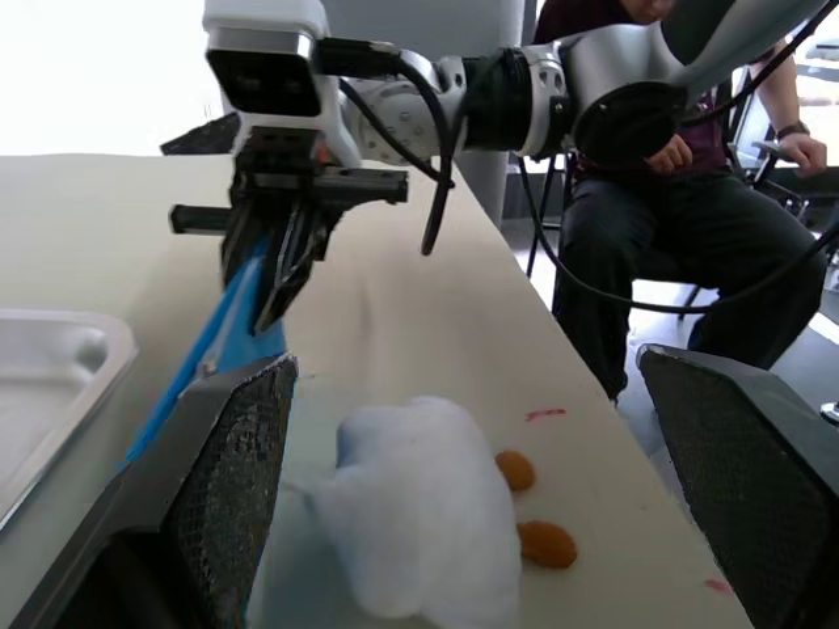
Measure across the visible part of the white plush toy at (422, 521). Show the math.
Physical size ≈ 6.2 cm
Edges: (329, 539), (512, 504)
Apparent size = √((512 − 329)² + (539 − 504)²) = 186 px
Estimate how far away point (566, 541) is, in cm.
19.4
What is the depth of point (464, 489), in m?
0.16
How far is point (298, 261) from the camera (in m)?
0.22
